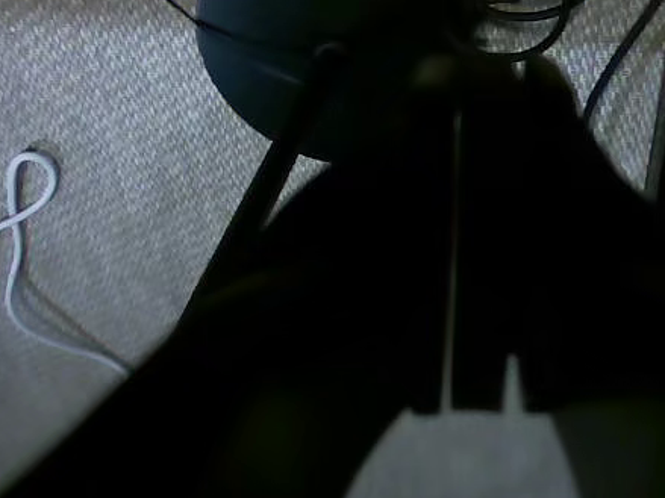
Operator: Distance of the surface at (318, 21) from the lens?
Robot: approx. 726 mm
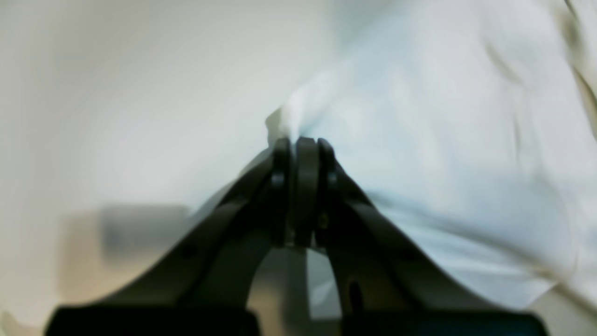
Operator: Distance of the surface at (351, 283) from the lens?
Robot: approx. 80 mm
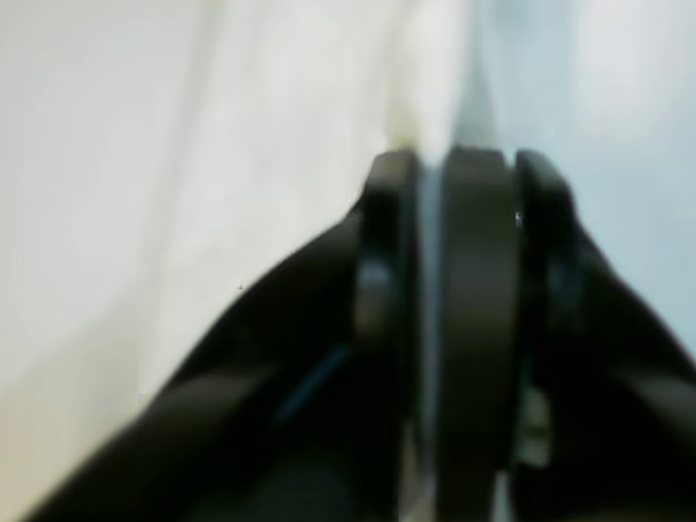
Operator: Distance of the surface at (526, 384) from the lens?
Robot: approx. 94 mm
